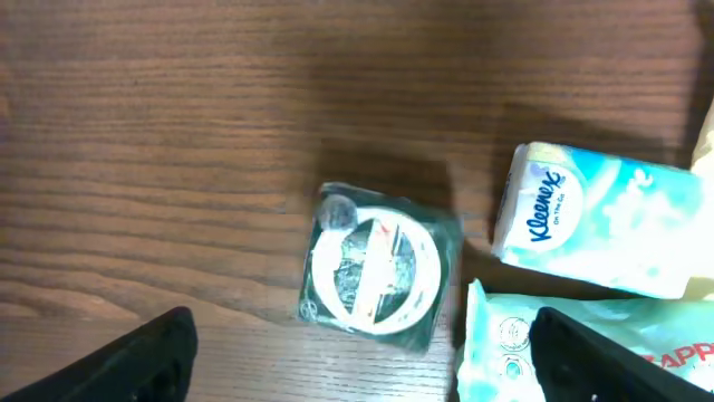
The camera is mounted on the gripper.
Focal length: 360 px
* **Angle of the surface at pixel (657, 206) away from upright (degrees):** 86
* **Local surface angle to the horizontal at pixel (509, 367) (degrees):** 13
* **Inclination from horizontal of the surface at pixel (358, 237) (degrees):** 5
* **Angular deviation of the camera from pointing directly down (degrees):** 6
